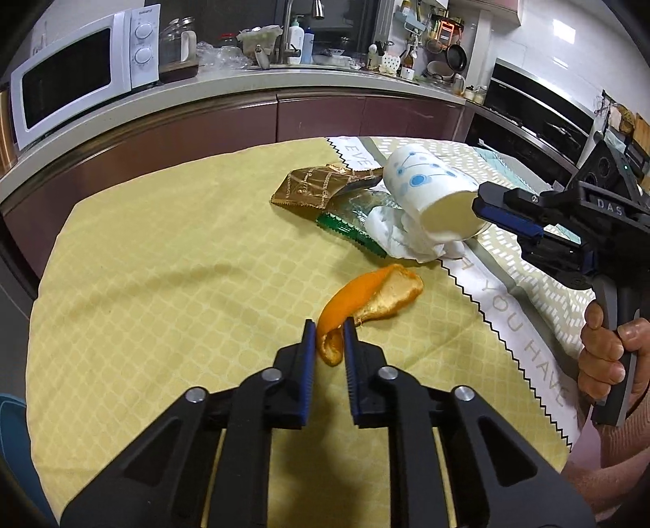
- Give the pixel coordinates of a kitchen counter.
- (202, 87)
- Under 500 mm from the camera, the gold wrapper? Write 1 for yes and 0 for no.
- 1
- How far apart are the spot at pixel (387, 182) and the spot at pixel (378, 323) in real space, point to point?
- Between the spot at pixel (387, 182) and the spot at pixel (378, 323), the distance is 106 mm.
- Locate a yellow tablecloth and estimate the distance from the camera (millimeters).
- (162, 264), 150 mm
